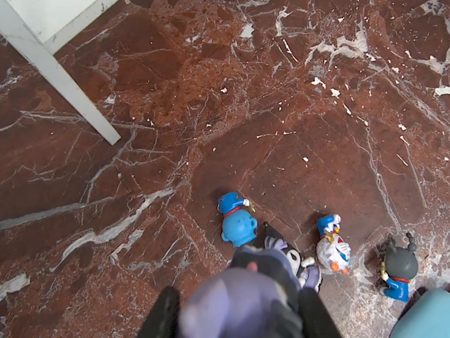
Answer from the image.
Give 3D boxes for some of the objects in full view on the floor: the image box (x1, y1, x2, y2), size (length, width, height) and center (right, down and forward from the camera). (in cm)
white duck figurine: [316, 214, 351, 274]; [4.6, 2.9, 3.2]; [10.1, 6.0, 31.5] cm
gray toy figurine: [381, 232, 419, 302]; [5.1, 3.0, 2.7]; [16.0, 8.1, 31.4] cm

